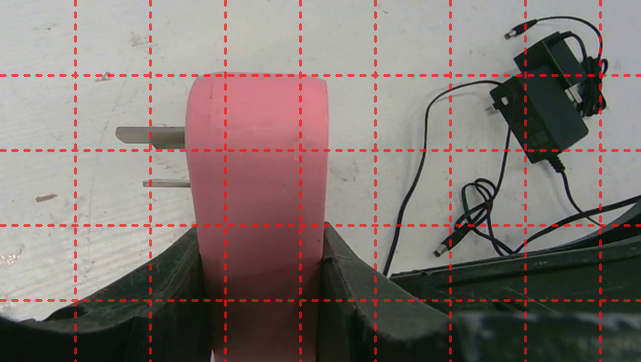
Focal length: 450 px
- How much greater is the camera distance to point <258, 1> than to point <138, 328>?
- 11.5 inches
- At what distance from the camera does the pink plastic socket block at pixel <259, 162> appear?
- 3.6 inches
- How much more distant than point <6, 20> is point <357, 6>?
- 3.8 inches
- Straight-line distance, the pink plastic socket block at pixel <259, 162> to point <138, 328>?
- 1.6 inches
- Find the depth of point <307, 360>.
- 5.0 inches
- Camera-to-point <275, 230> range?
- 4.0 inches
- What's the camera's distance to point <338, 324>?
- 3.3 inches
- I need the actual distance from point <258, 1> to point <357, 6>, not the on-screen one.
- 3.4 inches
